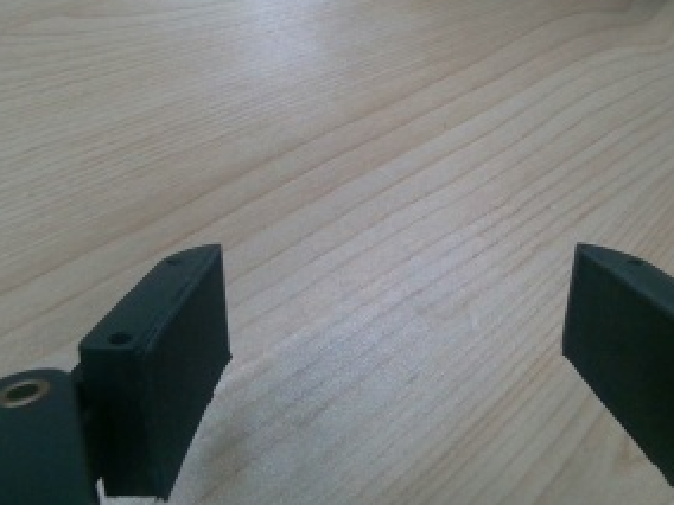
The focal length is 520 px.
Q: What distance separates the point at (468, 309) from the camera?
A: 0.149 m
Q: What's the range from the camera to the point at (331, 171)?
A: 0.169 m
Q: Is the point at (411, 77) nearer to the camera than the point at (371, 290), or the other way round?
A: the point at (371, 290)
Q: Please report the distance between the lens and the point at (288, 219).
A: 0.157 m
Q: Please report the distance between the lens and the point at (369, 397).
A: 0.132 m
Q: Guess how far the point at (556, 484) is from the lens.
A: 0.127 m
